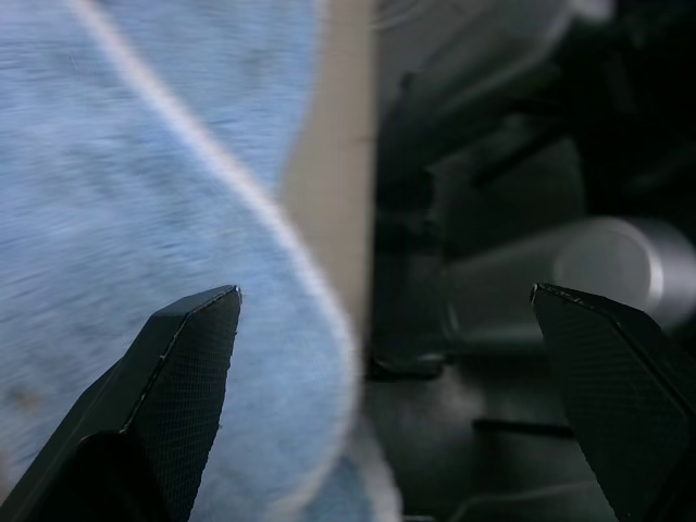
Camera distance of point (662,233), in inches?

10.8 in or so.

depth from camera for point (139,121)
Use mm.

I'd estimate 158 mm.

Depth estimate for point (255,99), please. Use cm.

I'd say 16.9 cm.

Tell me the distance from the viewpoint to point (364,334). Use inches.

5.9 in, roughly.

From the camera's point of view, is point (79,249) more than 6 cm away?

Yes.

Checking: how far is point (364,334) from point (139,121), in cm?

Around 11.4 cm, point to point.

